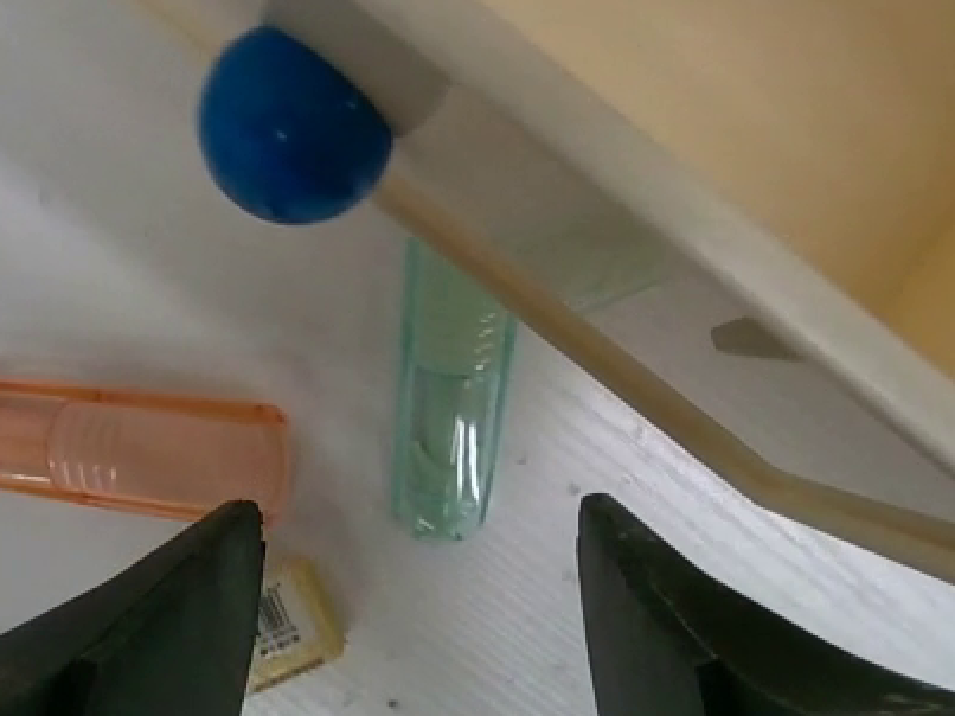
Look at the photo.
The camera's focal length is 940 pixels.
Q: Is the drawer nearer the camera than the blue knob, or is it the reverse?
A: The blue knob is closest.
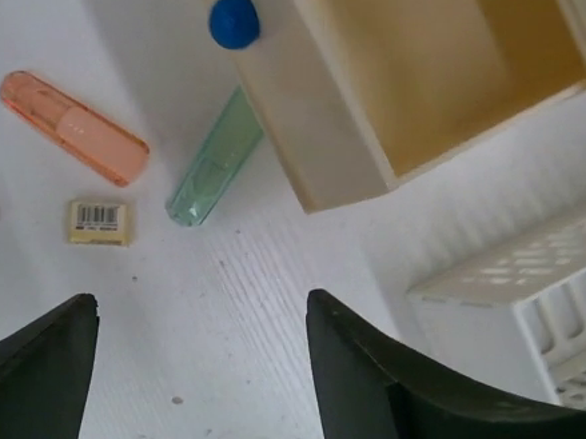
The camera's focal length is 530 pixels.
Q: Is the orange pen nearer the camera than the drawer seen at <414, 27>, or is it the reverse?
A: The drawer is closest.
